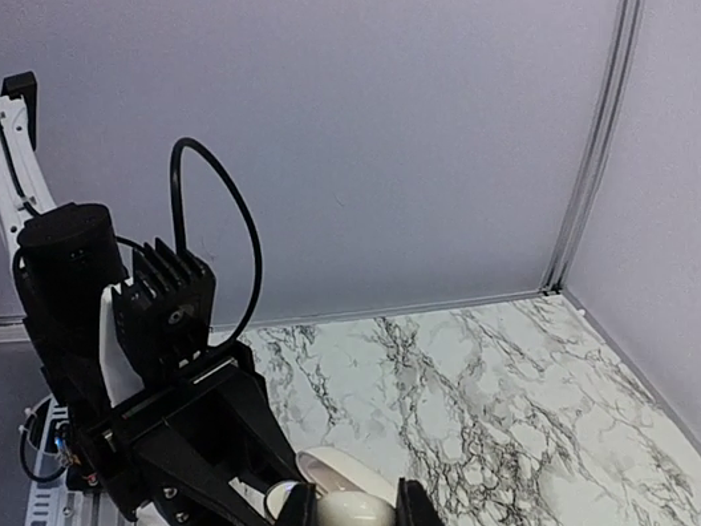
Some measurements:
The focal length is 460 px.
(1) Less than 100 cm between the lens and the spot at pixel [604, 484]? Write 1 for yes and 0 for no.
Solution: 1
